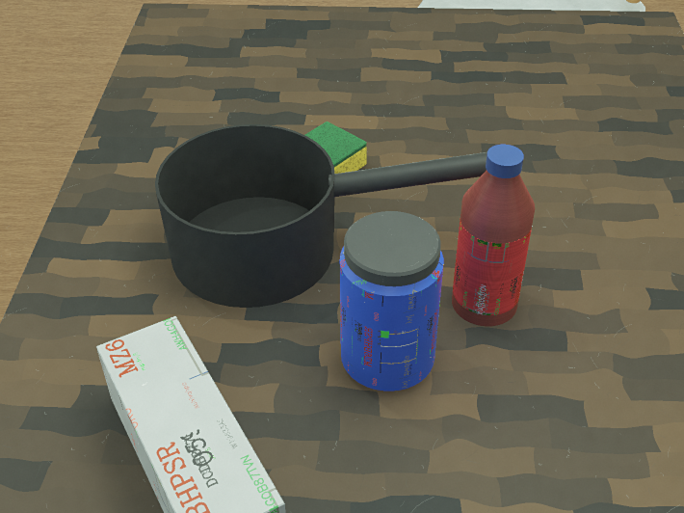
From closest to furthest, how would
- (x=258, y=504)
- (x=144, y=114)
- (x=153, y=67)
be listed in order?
1. (x=258, y=504)
2. (x=144, y=114)
3. (x=153, y=67)

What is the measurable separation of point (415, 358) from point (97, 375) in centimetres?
28.1

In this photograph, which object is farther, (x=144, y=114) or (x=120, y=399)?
(x=144, y=114)

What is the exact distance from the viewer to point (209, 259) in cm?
81.3

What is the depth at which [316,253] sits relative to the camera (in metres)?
0.85

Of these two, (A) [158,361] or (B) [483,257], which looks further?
(B) [483,257]

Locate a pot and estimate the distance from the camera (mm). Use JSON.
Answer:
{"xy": [266, 196], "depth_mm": 965}

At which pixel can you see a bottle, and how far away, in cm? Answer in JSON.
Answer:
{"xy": [493, 241], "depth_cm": 75.9}

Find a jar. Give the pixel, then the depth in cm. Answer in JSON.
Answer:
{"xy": [389, 300], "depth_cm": 69.3}

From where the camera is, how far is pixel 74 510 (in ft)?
2.27

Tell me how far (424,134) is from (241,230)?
0.882ft

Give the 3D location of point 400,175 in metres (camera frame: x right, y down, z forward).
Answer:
(0.054, -0.076, 0.832)

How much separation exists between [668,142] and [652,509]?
504 mm

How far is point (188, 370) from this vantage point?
70.5 centimetres

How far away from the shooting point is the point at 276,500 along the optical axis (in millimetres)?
619

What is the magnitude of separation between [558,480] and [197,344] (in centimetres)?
33.7

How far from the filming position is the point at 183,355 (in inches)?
28.21

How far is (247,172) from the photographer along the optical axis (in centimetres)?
94.4

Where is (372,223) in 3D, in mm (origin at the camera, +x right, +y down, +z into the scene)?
(25, -27, 722)

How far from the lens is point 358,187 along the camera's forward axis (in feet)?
2.76
